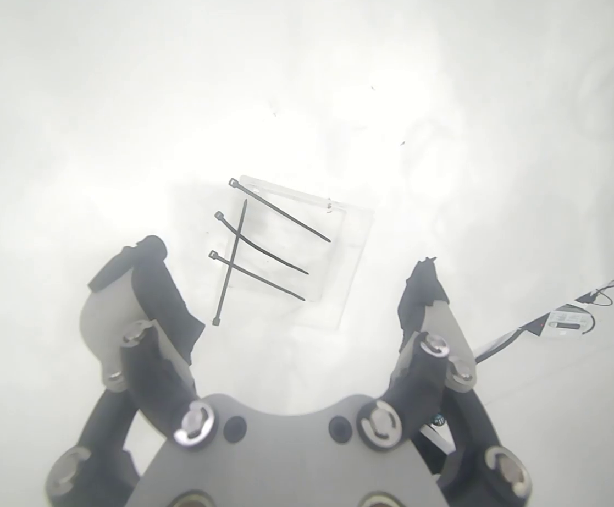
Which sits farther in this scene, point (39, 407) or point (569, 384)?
point (569, 384)

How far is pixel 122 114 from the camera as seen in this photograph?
159 mm

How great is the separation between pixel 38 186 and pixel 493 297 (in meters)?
0.403

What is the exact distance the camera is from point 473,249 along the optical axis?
0.807 ft

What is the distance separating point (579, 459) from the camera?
153.0 cm

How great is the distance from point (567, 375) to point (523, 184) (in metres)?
1.735

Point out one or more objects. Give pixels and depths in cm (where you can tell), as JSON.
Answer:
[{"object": "clear plastic tray", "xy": [350, 240]}, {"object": "white label", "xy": [569, 319], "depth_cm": 119.3}]

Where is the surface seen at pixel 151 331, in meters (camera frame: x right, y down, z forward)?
(-0.051, 0.025, 0.076)

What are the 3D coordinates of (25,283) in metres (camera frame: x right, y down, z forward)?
(-0.212, 0.023, 0.171)

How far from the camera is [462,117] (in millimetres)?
211

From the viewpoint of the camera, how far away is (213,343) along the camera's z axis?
214 mm

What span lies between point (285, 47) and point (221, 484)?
0.742ft

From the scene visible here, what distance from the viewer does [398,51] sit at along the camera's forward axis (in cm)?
18.8

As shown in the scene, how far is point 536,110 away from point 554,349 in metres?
1.589

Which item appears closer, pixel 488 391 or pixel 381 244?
pixel 381 244

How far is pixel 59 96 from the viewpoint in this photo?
0.149 meters

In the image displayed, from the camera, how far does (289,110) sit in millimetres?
181

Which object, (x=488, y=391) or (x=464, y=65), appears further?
(x=488, y=391)
